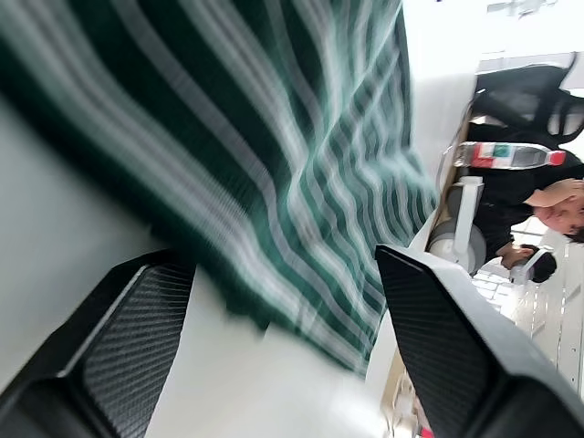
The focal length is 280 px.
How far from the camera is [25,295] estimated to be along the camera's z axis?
0.216ft

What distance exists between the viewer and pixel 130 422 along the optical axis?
6.3 centimetres

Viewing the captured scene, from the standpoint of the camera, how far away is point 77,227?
2.79 inches

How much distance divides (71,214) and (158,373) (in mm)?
47

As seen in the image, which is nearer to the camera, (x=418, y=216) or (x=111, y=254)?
(x=111, y=254)

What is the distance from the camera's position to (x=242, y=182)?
8.2cm

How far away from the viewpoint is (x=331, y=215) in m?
0.151

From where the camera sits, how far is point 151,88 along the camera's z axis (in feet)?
0.228

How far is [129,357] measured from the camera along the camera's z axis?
62 mm

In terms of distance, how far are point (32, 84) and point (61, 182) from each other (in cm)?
2.2

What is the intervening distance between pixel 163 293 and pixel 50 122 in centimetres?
4.9

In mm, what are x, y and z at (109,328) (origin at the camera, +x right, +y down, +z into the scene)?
(-37, 19, 56)

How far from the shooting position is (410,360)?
0.255 ft

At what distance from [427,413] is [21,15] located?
0.435 feet

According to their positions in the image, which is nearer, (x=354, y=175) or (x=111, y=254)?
(x=111, y=254)

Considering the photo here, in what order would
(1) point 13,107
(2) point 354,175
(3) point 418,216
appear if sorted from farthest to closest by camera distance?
(3) point 418,216, (2) point 354,175, (1) point 13,107

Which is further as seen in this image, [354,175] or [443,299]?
[354,175]

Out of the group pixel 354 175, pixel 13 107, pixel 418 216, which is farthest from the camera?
pixel 418 216

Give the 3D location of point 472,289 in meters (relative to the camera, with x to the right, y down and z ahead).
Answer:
(0.042, 0.013, 0.064)

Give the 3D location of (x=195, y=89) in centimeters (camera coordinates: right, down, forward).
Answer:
(-2.4, -3.7, 7.1)

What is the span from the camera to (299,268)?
13.2 cm

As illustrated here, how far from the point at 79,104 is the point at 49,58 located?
1.1 cm
